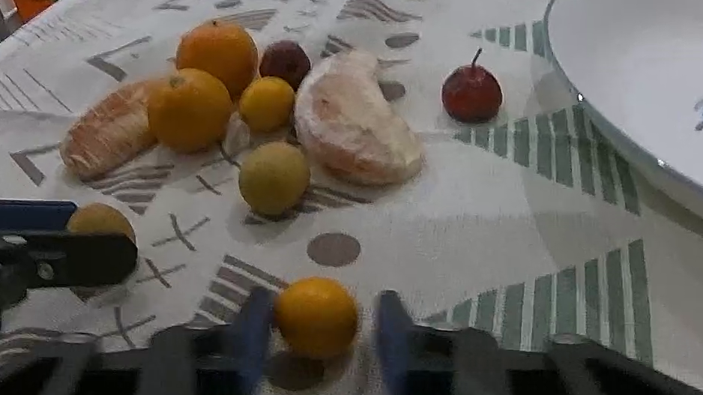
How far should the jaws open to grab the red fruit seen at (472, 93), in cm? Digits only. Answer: 2.6
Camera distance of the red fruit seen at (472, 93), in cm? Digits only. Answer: 22.6
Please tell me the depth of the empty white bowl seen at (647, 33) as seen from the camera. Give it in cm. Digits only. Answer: 24.1
